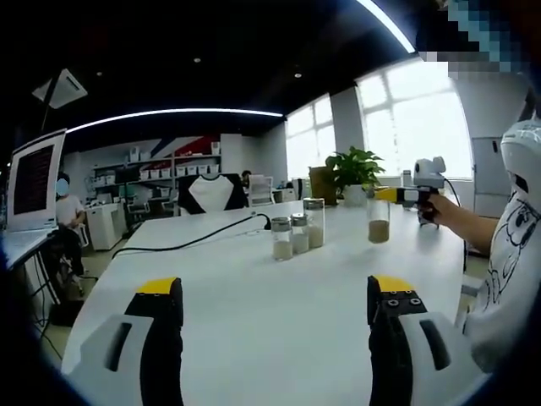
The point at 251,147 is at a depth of 572 centimeters.
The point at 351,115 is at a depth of 265 centimeters.
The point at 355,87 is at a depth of 240 centimeters.
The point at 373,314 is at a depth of 7 centimeters.
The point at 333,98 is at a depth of 291 centimeters.
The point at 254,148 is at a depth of 578 centimeters.
